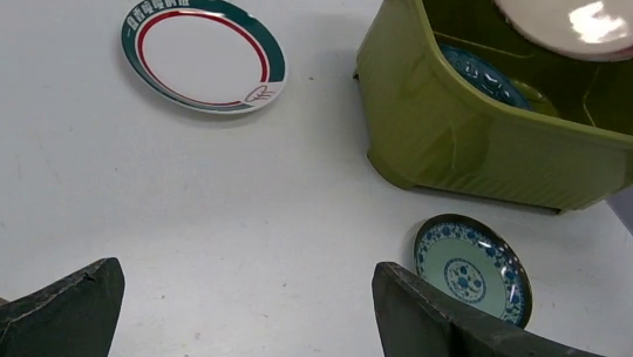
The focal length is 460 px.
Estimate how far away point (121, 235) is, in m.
0.415
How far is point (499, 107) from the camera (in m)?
0.404
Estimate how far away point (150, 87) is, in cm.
51.2
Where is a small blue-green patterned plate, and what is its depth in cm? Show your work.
Location: (462, 258)
Edge pixels: (418, 235), (530, 291)
Size in the image = √((530 - 418)² + (291 - 235)²) = 125 px
Physical size ≈ 14.3 cm
Distance from the camera = focal length · physical size / size in the image = 460 · 14.3 / 125 = 52.6 cm
